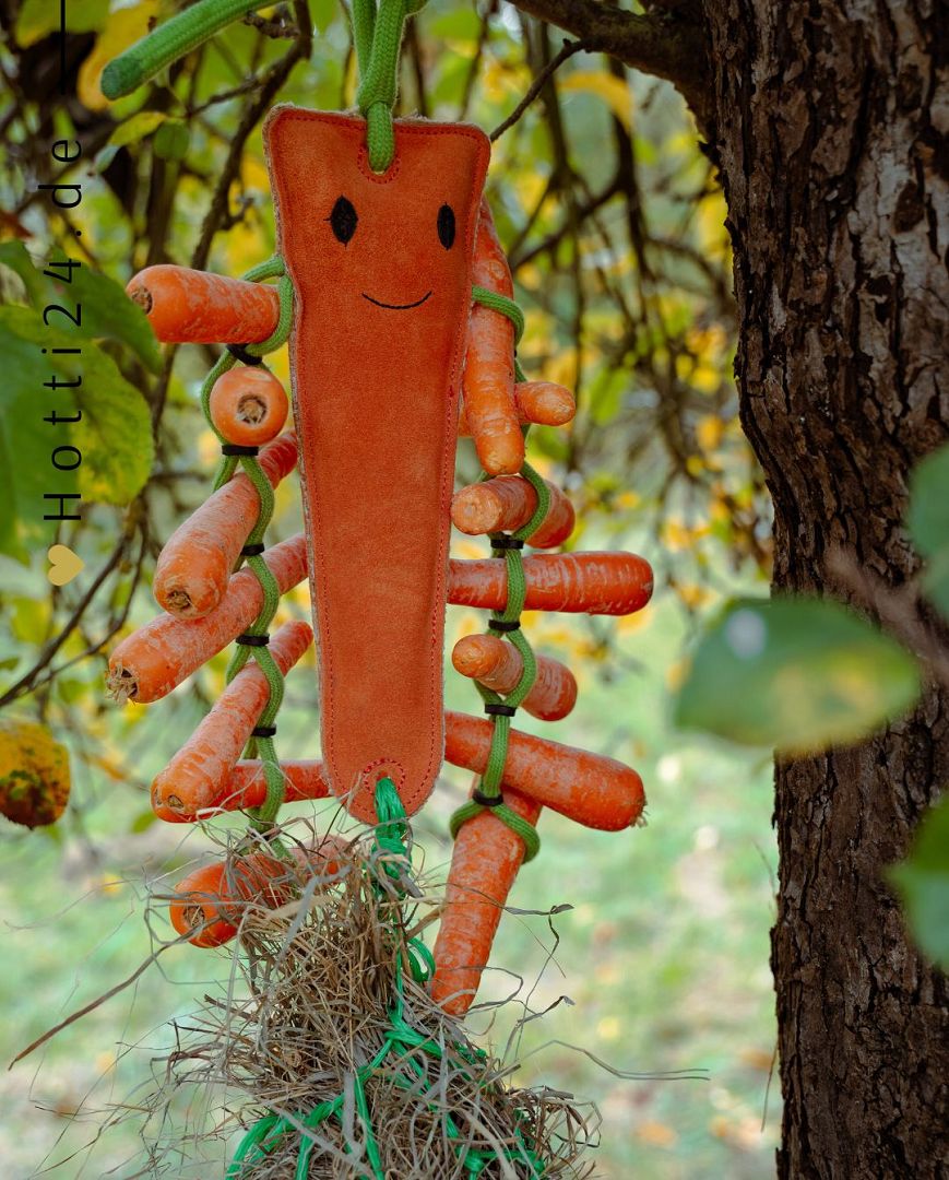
Is it the blurred green leaf at column 796, row 675 or the carrot threaded on rope at column 490, row 362 that's farther from the camera?
A) the blurred green leaf
B) the carrot threaded on rope
Answer:
B) the carrot threaded on rope
Is it the spot at pixel column 899, row 287 or the orange leather texture at column 376, row 425 that's farther from the camera?
A) the orange leather texture at column 376, row 425
B) the spot at pixel column 899, row 287
Answer:
A) the orange leather texture at column 376, row 425
Estimate the camera's range to the spot at pixel column 422, row 692.
A) 1016mm
B) 481mm
Answer:
A) 1016mm
Estimate, in the real 3D scene, the distance from the carrot threaded on rope at column 490, row 362 to the orange leather texture at column 376, row 425.
A) 24mm
B) 43mm
C) 138mm
D) 77mm
Answer:
D) 77mm
Depth estimate for the spot at pixel column 399, row 805, please.
A) 1859mm
B) 3465mm
C) 535mm
D) 997mm
Answer:
D) 997mm
distance camera the spot at pixel column 854, row 825
A) 507mm
B) 946mm
C) 1764mm
D) 272mm
Answer:
B) 946mm
How far would I have to move to get from the blurred green leaf at column 796, row 675 to the spot at pixel column 854, row 825 in a straight line?
A) 619mm
B) 314mm
Answer:
B) 314mm
